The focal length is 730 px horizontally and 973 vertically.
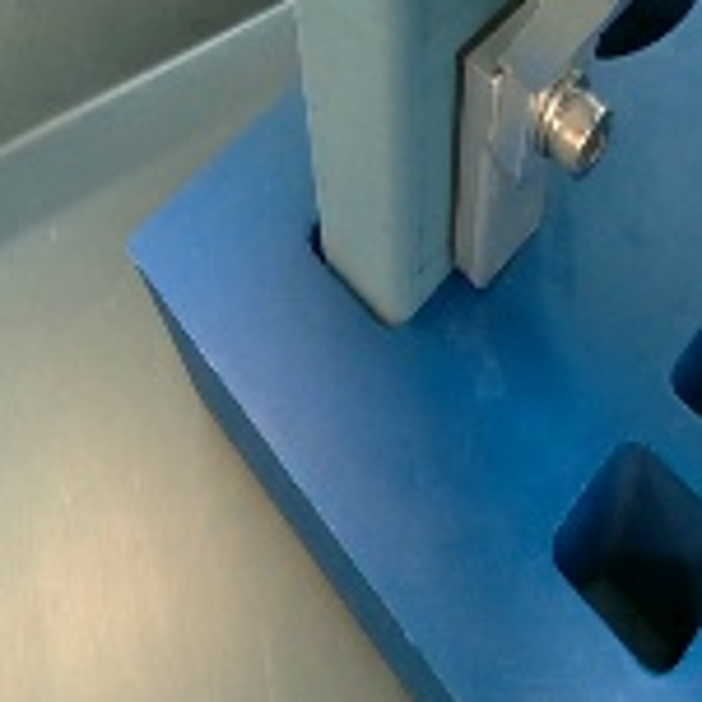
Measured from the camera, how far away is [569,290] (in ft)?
0.450

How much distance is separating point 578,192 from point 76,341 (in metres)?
0.147

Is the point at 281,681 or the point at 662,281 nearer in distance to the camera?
the point at 662,281

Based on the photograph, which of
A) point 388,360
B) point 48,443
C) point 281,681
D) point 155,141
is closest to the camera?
point 388,360

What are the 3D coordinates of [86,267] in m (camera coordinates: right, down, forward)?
(-0.081, -0.020, 0.229)

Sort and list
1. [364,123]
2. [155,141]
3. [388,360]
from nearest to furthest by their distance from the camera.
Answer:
[364,123] → [388,360] → [155,141]

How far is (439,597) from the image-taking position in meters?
0.117

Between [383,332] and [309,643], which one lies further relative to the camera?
[309,643]

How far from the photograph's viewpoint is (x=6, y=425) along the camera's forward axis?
20.9cm

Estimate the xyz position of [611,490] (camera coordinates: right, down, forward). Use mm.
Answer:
(47, 19, 129)

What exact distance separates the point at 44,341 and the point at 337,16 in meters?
0.147

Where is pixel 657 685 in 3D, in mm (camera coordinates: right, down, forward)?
(45, 37, 105)

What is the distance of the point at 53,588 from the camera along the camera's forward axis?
18.5 cm

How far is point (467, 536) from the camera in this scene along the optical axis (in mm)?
121

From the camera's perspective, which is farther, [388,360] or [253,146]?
[253,146]

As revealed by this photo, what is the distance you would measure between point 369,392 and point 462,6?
56 mm

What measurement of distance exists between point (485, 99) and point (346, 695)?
103mm

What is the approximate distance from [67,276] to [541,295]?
15.4 centimetres

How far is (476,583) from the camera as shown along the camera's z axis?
11.7 cm

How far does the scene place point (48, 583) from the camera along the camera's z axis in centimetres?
18.6

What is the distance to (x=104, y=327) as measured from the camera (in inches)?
8.56

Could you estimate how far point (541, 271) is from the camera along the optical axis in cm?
14.0

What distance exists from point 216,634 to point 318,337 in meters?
0.064
